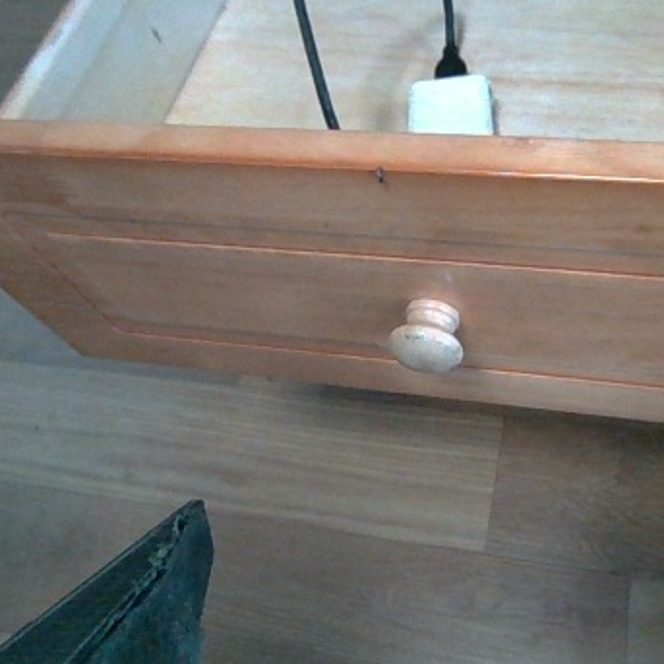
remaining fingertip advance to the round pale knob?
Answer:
5.6 inches.
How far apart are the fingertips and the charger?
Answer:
Something like 10.6 inches.
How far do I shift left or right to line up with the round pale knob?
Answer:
That's 0.6 inches to the left.
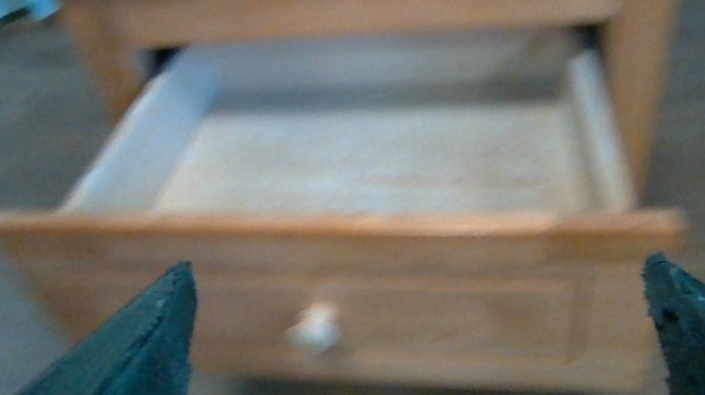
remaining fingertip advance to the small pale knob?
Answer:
6.7 inches.
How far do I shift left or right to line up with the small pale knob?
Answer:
That's 1.3 inches to the left.
